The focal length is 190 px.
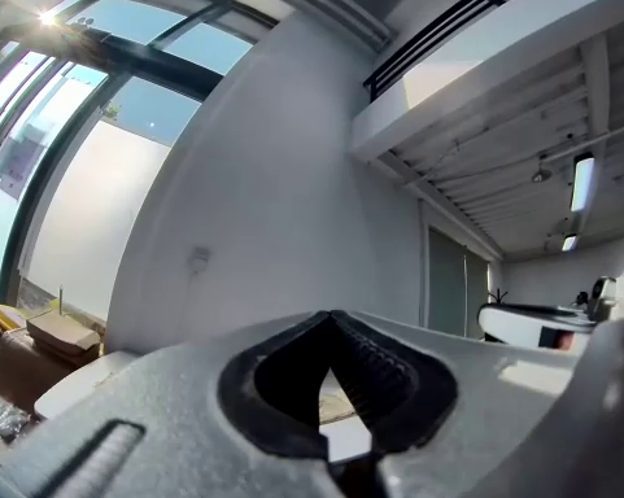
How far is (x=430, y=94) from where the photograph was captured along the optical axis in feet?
2.681

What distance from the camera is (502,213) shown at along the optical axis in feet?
7.097

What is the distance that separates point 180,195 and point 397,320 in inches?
70.53

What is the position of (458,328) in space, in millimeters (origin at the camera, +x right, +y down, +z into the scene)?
(2171, 1297, 2465)

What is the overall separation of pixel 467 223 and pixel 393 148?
75.50 inches

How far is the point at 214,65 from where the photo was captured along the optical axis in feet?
4.037

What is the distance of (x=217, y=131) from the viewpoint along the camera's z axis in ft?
3.277

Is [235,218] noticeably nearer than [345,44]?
Yes

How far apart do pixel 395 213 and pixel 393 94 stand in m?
1.044

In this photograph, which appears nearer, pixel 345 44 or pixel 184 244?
pixel 184 244

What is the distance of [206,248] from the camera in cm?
95.8

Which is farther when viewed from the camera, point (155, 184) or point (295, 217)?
point (295, 217)

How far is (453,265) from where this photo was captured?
258.5 cm

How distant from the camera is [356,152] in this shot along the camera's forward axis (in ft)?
4.809

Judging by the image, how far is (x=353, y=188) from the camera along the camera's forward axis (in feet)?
4.843

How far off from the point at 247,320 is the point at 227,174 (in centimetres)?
81.1

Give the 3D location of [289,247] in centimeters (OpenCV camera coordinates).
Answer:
(-13.3, -1.1, 117.7)

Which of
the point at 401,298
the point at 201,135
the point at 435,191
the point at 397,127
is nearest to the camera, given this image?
the point at 201,135

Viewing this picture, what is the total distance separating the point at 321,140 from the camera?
1.368 metres

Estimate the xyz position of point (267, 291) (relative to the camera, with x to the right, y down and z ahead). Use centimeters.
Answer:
(-24.4, 23.6, 108.5)

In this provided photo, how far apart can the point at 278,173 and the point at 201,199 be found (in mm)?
488

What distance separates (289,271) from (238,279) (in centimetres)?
29.7

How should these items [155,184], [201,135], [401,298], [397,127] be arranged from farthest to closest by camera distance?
[401,298]
[397,127]
[201,135]
[155,184]
